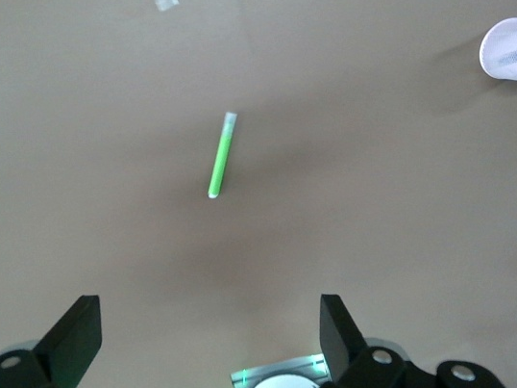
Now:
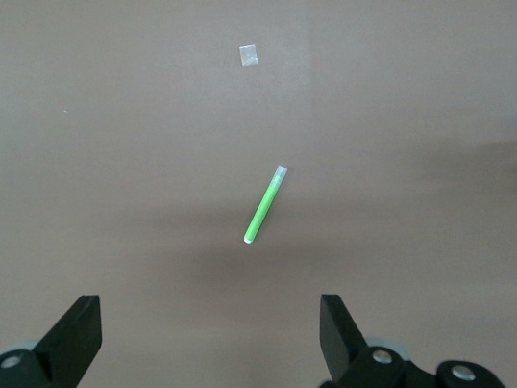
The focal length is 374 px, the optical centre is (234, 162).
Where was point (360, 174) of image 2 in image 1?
[314, 103]
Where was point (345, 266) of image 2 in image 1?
[315, 197]
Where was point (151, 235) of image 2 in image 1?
[114, 211]
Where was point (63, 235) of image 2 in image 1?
[26, 231]
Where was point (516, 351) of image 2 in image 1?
[488, 238]
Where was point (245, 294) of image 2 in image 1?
[223, 245]
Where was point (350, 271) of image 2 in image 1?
[321, 201]
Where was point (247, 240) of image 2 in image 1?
[212, 195]
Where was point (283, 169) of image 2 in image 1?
[233, 116]
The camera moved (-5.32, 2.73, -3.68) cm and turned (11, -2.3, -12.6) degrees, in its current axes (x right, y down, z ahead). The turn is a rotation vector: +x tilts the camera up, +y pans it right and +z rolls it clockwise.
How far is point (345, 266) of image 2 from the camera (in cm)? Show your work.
Match in image 1: (315, 197)
Lens distortion: small
With the camera's turn undone = (315, 197) rotated by (-11, 2.3, 12.6) degrees = (316, 292)
Disparity in x = 316 - 345 = -29 px
Pixels from centre = 316 - 234 = 82 px
Depth = (focal length * move right - pixels from centre * move ahead) / disparity = (374 * (-5.32) - 82 * (-3.68)) / (-29) = (-1989.68 - (-301.76)) / (-29) = -1687.92 / (-29) = 58.2 cm
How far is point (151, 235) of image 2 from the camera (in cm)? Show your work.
Match in image 1: (114, 211)
Lens distortion: small
With the camera's turn undone = (114, 211) rotated by (-11, 2.3, 12.6) degrees = (110, 258)
Disparity in x = 110 - 151 = -41 px
Pixels from centre = 110 - 234 = -124 px
Depth = (focal length * move right - pixels from centre * move ahead) / disparity = (374 * (-5.32) - (-124) * (-3.68)) / (-41) = (-1989.68 - 456.32) / (-41) = -2446 / (-41) = 59.7 cm
